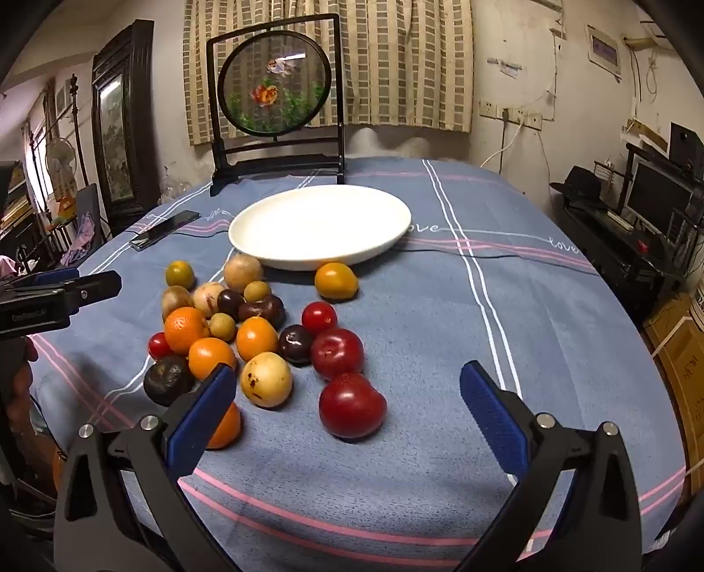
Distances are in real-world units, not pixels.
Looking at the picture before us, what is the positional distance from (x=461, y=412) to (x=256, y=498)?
14.5cm

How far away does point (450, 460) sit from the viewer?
13.5 centimetres

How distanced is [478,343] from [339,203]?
0.334 meters

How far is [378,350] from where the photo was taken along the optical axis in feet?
0.704

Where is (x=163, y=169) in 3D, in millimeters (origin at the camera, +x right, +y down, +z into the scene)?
(-1228, -781, 1359)

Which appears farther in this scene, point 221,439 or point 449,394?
point 449,394

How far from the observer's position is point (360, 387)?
0.151 m

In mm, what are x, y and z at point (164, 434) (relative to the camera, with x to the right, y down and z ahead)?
(-54, 43, 56)

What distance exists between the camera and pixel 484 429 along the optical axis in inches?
3.20

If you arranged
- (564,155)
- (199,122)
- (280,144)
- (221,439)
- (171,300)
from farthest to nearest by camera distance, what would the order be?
(199,122) → (564,155) → (280,144) → (171,300) → (221,439)

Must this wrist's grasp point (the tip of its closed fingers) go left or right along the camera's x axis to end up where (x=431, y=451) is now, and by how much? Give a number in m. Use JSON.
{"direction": "right", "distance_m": 0.051}

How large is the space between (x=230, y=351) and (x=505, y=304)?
0.857 ft

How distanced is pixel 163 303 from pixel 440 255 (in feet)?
1.035

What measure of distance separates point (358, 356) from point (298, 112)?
625 mm

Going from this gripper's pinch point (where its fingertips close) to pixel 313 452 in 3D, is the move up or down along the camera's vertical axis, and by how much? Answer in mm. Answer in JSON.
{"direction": "down", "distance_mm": 68}

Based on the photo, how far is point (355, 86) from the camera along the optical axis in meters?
0.970

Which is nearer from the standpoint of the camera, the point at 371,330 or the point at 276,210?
the point at 371,330

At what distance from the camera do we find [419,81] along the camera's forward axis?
32.61 inches

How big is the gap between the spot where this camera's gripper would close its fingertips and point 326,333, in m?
0.061

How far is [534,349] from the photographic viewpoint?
195mm

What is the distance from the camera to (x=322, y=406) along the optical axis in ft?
0.494

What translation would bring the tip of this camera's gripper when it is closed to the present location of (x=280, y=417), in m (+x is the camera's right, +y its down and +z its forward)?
(-0.048, 0.054, 0.039)

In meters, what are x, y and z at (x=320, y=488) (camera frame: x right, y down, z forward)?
(-0.016, 0.118, 0.126)

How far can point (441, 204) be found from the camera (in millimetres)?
446

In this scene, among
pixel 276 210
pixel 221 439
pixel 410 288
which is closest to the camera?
pixel 221 439

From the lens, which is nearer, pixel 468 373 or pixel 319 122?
pixel 468 373

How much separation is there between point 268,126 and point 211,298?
0.548 metres
